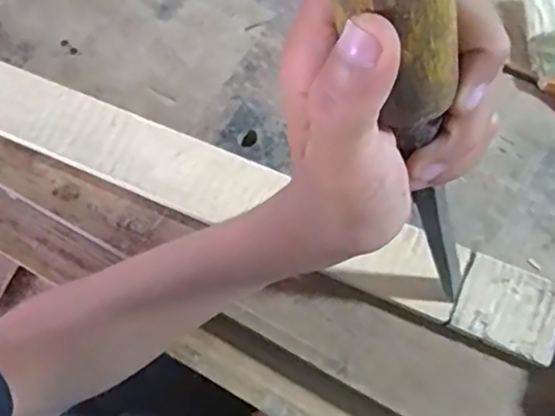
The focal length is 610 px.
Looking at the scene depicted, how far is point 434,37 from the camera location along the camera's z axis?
0.488 ft

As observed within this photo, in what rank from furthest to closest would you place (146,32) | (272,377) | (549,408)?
1. (146,32)
2. (272,377)
3. (549,408)

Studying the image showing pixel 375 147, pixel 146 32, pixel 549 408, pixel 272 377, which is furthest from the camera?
pixel 146 32

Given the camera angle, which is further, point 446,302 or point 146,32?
point 146,32

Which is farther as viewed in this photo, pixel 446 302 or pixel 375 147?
pixel 446 302

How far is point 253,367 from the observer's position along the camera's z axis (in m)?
0.328

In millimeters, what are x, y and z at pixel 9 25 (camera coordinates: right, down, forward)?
(-173, -118, 392)

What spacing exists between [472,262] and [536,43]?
0.465 feet

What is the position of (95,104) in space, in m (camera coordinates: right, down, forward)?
(-0.106, -0.060, 0.356)

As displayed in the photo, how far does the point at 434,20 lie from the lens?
0.476 ft

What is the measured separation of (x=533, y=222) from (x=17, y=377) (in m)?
0.270

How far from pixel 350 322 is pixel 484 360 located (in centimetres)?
6.7

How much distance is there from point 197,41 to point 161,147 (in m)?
0.079

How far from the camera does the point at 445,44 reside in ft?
0.503

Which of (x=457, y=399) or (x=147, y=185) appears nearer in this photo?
(x=457, y=399)

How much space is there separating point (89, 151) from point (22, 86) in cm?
6.3

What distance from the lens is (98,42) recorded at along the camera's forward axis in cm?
38.1

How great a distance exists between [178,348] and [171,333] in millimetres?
45

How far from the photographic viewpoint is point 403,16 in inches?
5.54

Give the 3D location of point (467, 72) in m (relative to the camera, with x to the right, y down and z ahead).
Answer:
(0.054, -0.038, 0.173)

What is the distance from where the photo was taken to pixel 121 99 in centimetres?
36.8

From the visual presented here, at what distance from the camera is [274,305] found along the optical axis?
319mm

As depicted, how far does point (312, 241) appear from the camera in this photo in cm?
20.8
